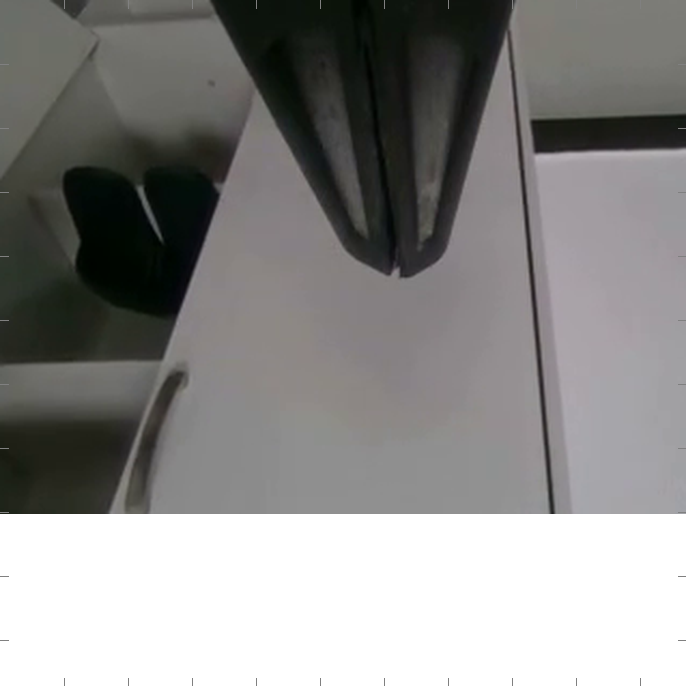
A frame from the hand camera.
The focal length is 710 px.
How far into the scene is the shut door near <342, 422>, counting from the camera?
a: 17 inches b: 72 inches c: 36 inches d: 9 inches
a
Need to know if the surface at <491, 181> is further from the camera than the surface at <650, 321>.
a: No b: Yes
a
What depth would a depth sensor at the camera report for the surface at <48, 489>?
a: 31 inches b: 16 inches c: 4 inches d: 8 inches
a
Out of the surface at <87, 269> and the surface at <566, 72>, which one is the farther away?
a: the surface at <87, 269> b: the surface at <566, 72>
b
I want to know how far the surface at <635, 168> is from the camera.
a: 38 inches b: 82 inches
a
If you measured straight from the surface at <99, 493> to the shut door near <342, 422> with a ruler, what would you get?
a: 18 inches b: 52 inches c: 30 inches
a
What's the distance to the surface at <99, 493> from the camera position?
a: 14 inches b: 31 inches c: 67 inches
b
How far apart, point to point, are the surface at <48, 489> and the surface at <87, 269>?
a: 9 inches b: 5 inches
a
